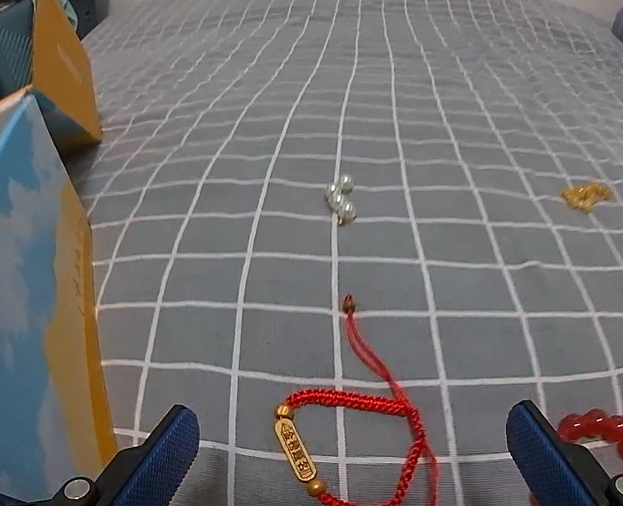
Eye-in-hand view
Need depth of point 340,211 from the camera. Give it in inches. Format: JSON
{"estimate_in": 9.6}
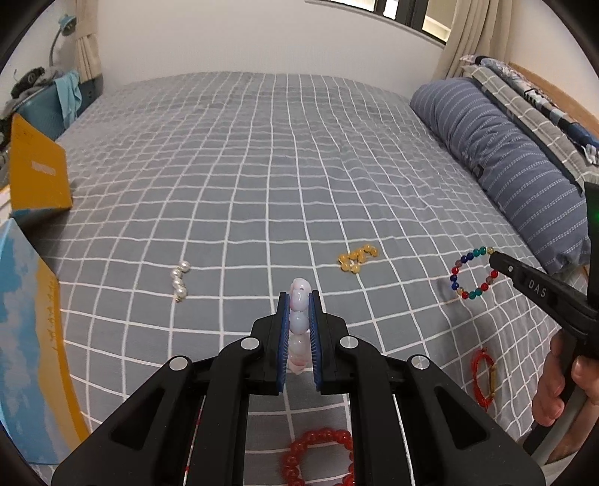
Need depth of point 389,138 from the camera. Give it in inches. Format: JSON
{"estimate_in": 23.2}
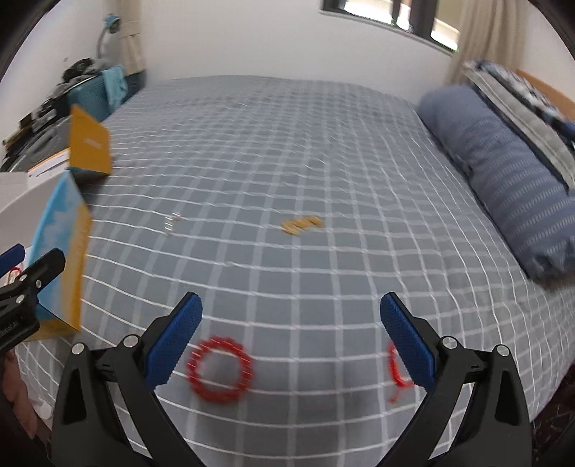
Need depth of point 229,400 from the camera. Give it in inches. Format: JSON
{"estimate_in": 6.6}
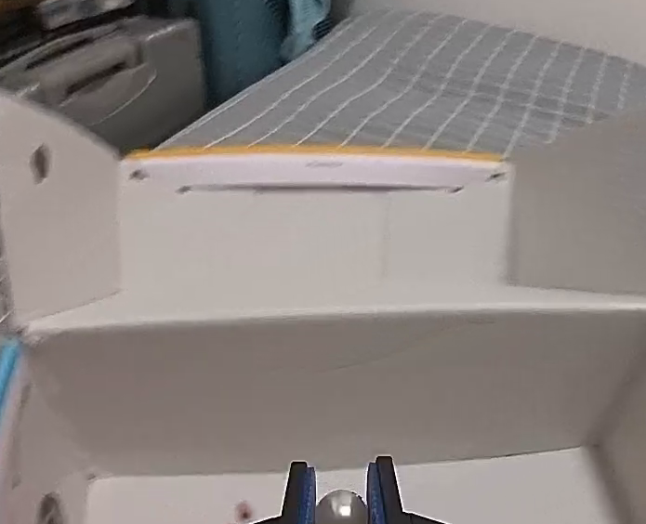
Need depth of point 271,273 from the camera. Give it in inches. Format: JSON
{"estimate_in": 18.8}
